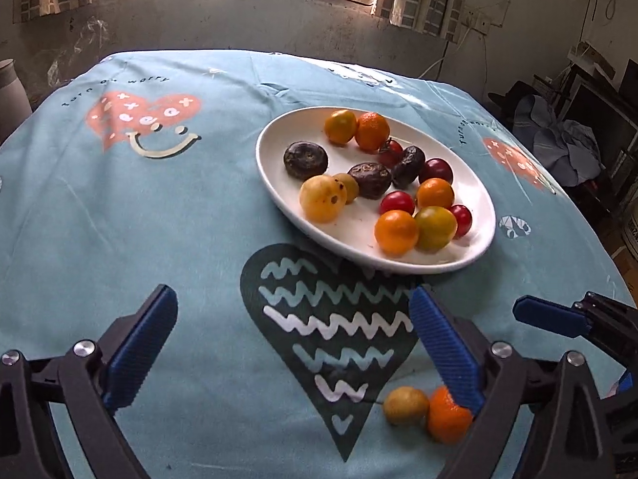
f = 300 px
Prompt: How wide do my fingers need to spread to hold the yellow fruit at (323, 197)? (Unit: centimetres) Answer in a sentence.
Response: The breadth of the yellow fruit at (323, 197) is about 3.9cm.

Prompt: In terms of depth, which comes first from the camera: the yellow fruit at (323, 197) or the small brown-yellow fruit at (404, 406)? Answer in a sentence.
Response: Of the two, the yellow fruit at (323, 197) and the small brown-yellow fruit at (404, 406), the one nearest the camera is the small brown-yellow fruit.

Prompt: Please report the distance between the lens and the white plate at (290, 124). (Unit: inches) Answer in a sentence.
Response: Along the camera's viewing axis, the white plate at (290, 124) is 13.1in out.

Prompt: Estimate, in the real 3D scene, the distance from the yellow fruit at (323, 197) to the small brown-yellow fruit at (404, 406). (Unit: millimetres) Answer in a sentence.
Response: distance from the yellow fruit at (323, 197) to the small brown-yellow fruit at (404, 406) is roughly 162mm

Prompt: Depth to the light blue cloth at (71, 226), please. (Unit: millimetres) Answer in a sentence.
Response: The distance from the camera to the light blue cloth at (71, 226) is 196mm.

